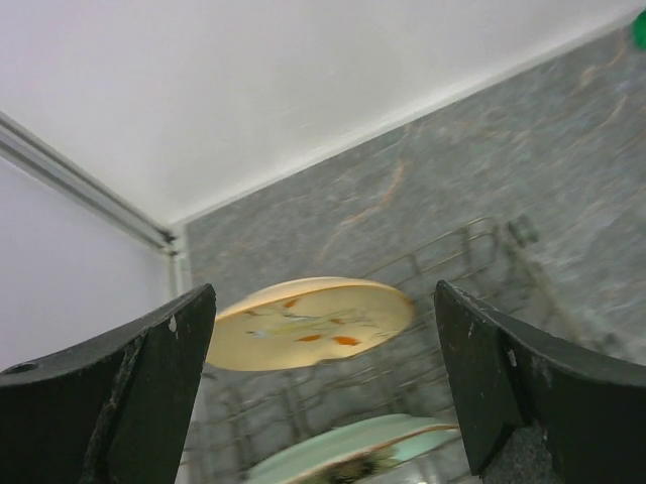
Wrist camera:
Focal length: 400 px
* **point (113, 414) distance from lens:** 0.080 metres
* **point (401, 91) vs point (320, 387) nearer camera:** Point (320, 387)
* **point (75, 182)-point (37, 382) closer to camera:** Point (37, 382)
* **farther from camera (point (125, 440) vs point (499, 198)):** Point (499, 198)
